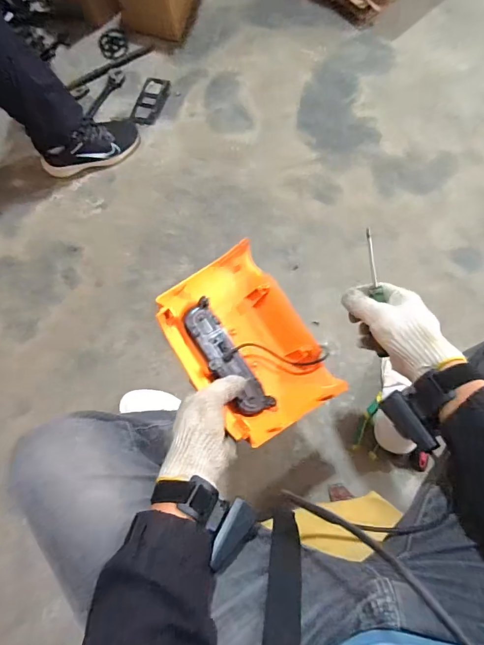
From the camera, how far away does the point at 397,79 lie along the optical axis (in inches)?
39.75

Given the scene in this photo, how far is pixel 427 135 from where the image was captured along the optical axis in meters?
0.957

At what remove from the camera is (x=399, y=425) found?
0.415m

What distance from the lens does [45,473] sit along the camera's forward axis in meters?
0.391

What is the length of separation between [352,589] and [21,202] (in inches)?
43.81

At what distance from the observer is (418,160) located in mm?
962

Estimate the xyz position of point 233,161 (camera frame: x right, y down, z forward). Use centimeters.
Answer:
(-2.2, -42.1, 99.4)

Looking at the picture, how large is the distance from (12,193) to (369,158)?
3.112 ft

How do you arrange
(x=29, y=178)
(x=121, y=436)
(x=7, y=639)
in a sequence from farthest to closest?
(x=29, y=178) → (x=7, y=639) → (x=121, y=436)

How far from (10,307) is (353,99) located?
105.5 centimetres

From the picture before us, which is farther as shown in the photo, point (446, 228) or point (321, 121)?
point (321, 121)

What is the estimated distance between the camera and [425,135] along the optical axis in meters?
0.959

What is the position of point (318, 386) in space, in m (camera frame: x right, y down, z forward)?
(0.106, 0.088, 0.529)

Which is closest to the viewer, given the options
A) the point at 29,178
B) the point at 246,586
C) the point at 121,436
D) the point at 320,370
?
the point at 246,586

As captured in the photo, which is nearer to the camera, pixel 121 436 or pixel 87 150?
pixel 121 436

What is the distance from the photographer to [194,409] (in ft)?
1.356

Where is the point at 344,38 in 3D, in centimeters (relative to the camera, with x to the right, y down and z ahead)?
(29.4, -81.5, 109.6)

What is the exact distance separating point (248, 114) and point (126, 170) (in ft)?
1.182

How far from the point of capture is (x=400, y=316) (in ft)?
1.408

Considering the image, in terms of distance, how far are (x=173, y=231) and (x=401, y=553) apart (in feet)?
2.650

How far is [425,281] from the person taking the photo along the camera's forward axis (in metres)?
0.861

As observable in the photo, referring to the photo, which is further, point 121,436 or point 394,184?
point 394,184

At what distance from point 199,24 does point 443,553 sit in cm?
134.2
